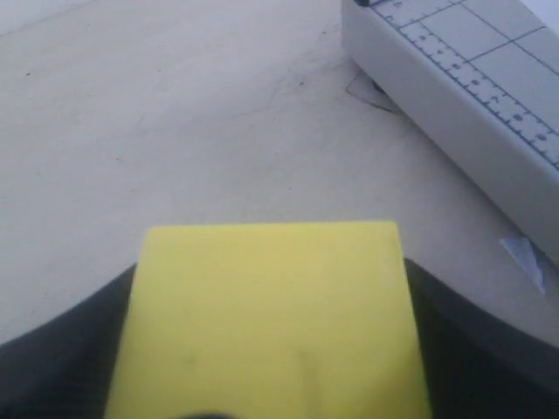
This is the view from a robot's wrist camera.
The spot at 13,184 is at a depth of 223 millimeters.
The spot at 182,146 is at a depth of 219 millimeters.
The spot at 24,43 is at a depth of 294 millimeters.
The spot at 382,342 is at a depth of 98 millimeters.
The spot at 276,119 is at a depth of 220 millimeters.
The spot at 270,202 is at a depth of 193 millimeters.
